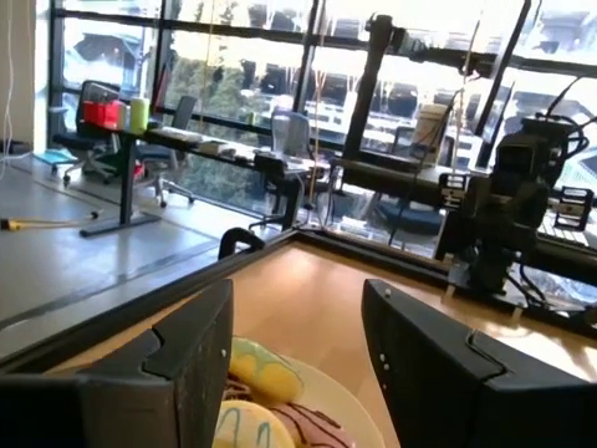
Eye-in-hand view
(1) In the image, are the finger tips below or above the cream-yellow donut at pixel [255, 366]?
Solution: above
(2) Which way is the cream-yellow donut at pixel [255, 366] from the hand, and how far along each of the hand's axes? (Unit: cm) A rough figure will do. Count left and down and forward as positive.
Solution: [2, 15, 16]
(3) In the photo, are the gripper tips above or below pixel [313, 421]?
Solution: above
